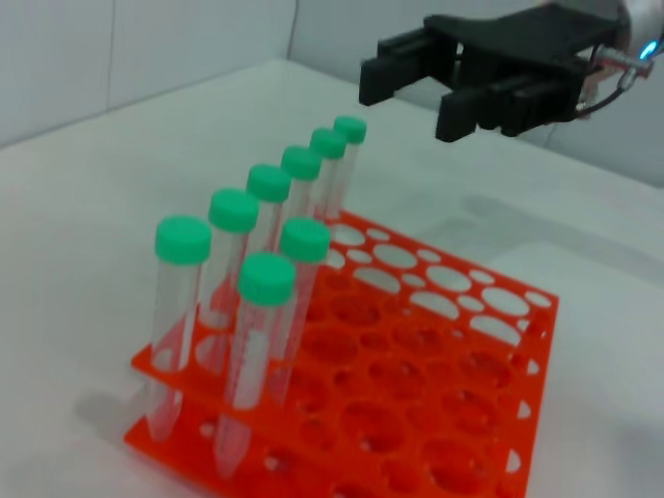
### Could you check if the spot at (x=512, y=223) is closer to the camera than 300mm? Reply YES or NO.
NO

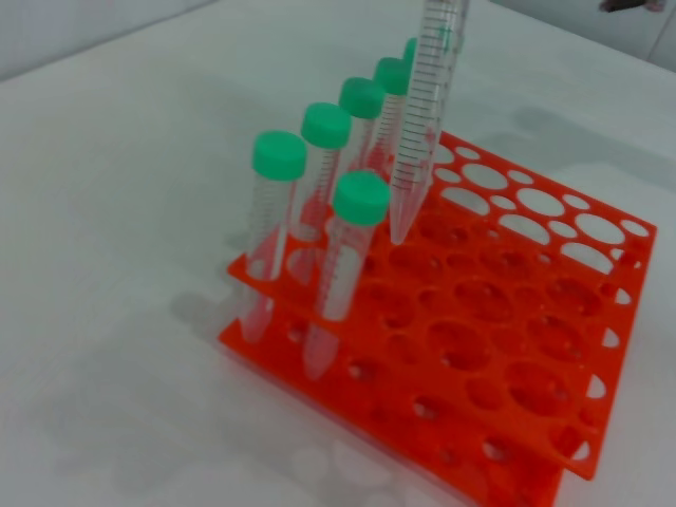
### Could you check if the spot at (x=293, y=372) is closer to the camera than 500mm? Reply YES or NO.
YES

